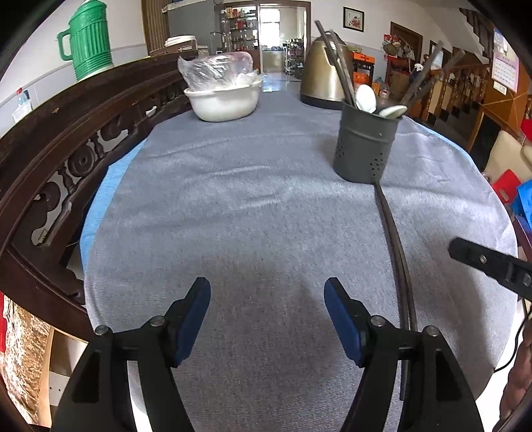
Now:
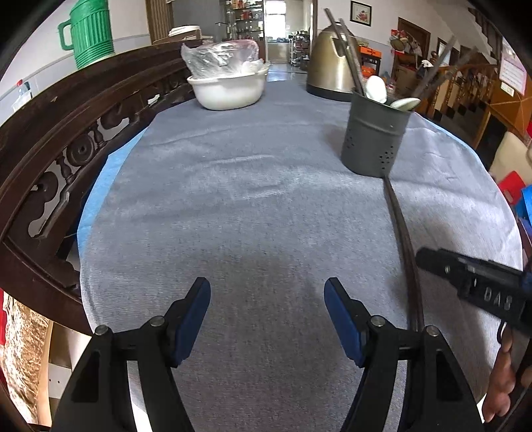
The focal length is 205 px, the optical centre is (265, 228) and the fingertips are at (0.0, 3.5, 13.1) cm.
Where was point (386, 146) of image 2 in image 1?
[376, 153]
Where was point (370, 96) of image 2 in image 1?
[360, 106]
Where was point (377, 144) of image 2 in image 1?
[367, 151]
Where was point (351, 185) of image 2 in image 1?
[342, 193]
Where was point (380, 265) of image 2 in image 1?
[371, 267]
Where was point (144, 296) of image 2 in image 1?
[148, 302]
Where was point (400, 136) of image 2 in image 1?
[390, 144]
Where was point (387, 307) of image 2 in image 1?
[380, 307]
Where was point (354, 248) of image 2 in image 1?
[346, 252]
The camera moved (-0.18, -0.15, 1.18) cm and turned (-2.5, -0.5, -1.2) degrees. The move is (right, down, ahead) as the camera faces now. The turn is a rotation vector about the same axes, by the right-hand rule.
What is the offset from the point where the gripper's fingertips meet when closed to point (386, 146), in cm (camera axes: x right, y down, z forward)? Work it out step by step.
Match in image 1: (376, 153)
Lens distortion: too large to triangulate
Depth ≈ 19.2 cm
Right of the camera ≈ 14.0 cm
Down from the camera ≈ -9.4 cm
From the fingertips = (right, down, depth) - fingertips = (14.0, -9.4, 19.2) - (0.0, 3.5, 13.1) = (14.0, -12.9, 6.1) cm
Is that point where the fingertips would close? no
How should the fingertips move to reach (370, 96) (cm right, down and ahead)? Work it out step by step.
Match in image 1: (360, 106)
Lens distortion: too large to triangulate
Depth ≈ 19.6 cm
Right of the camera ≈ 13.5 cm
Down from the camera ≈ -16.9 cm
From the fingertips = (right, down, depth) - fingertips = (13.5, -16.9, 19.6) - (0.0, 3.5, 13.1) = (13.5, -20.4, 6.5) cm
Is that point where the fingertips would close? no
